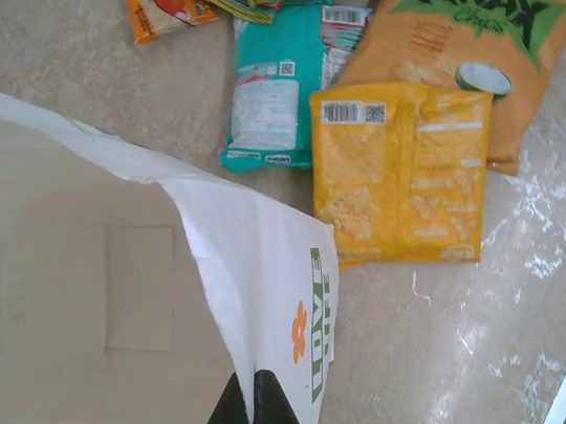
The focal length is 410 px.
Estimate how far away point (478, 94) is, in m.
0.297
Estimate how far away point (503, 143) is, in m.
0.311
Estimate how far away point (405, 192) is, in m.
0.315
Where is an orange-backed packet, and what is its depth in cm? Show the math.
Pixel: (399, 149)
Edges: (400, 82), (406, 260)
Apparent span = √((406 - 400)² + (260 - 82)²) = 178 px
Actual span ≈ 13.7 cm
Distance from the camera = focal length · actual span / apparent span = 410 · 13.7 / 178 = 31.6 cm
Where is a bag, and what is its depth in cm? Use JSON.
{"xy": [117, 264], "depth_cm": 38.1}
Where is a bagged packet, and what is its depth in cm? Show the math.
Pixel: (499, 47)
Edges: (375, 18), (545, 87)
Apparent span = √((545 - 375)² + (87 - 18)²) = 183 px
Actual span ≈ 14.3 cm
Distance from the camera = focal length · actual span / apparent span = 410 · 14.3 / 183 = 32.0 cm
